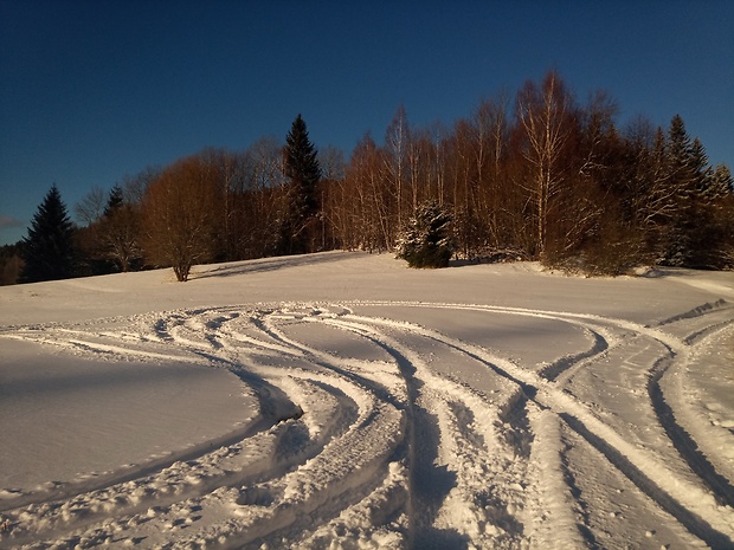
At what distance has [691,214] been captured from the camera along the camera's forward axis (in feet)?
99.0

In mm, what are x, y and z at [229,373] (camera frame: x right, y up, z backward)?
(-1862, -1326, -6062)

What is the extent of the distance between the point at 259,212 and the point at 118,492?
38169 mm

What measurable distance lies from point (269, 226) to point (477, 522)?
38316 millimetres

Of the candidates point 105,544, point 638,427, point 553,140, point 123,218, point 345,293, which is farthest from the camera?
point 123,218

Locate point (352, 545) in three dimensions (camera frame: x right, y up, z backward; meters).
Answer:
(-0.08, -1.50, -2.48)

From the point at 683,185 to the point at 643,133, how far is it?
4.94 m

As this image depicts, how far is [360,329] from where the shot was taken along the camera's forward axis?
9109 mm

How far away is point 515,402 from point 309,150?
133 ft

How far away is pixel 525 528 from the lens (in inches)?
106

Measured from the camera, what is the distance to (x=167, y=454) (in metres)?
3.54

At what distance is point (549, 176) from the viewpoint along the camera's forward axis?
22.8 metres

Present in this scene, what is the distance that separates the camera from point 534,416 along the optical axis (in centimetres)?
443

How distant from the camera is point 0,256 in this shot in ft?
156

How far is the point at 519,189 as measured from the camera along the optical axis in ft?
79.7

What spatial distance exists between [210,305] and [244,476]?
417 inches

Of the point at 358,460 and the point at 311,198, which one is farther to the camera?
the point at 311,198

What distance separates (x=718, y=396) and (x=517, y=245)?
20.2 m

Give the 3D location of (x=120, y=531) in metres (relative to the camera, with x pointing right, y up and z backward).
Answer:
(-1.41, -1.47, -2.57)

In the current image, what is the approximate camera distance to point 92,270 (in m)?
40.7

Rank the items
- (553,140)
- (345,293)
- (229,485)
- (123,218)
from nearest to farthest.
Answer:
(229,485)
(345,293)
(553,140)
(123,218)

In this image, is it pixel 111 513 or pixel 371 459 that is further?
pixel 371 459

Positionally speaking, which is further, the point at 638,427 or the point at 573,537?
the point at 638,427
